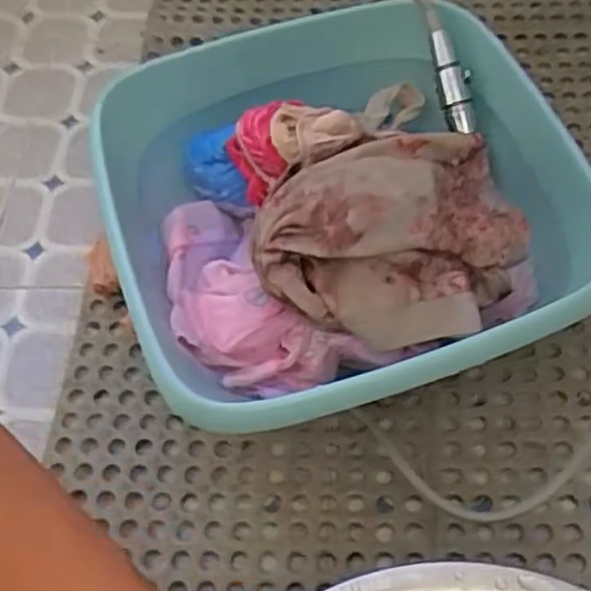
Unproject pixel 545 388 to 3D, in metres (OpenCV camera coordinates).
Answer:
(0.188, 0.069, 0.561)

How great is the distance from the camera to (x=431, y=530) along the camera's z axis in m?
0.518

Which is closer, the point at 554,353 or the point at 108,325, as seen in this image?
the point at 554,353

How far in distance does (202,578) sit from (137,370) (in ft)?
0.564

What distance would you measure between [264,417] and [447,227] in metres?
0.159

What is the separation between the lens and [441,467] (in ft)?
1.785

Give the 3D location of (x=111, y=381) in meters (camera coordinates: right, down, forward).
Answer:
(-0.141, 0.067, 0.609)

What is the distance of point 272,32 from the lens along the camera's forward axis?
63.4 cm

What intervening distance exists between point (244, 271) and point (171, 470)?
156 mm

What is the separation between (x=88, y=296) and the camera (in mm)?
653

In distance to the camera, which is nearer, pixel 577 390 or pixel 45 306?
pixel 577 390

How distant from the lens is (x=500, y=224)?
498 millimetres

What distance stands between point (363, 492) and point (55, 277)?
1.074ft

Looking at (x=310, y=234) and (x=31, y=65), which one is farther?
(x=31, y=65)

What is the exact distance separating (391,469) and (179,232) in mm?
231

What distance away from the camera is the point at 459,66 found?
61.0 centimetres

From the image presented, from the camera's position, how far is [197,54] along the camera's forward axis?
62.4 cm

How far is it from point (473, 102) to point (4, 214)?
1.400ft

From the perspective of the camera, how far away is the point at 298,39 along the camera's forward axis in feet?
2.116

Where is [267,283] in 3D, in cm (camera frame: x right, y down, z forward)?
(-1.6, -0.7, 46.3)

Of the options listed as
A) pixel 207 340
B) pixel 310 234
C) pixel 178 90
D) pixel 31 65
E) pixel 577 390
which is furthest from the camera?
pixel 31 65

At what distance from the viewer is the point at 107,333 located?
2.081 feet

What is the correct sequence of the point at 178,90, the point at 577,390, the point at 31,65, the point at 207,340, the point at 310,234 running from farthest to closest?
the point at 31,65 → the point at 178,90 → the point at 577,390 → the point at 207,340 → the point at 310,234
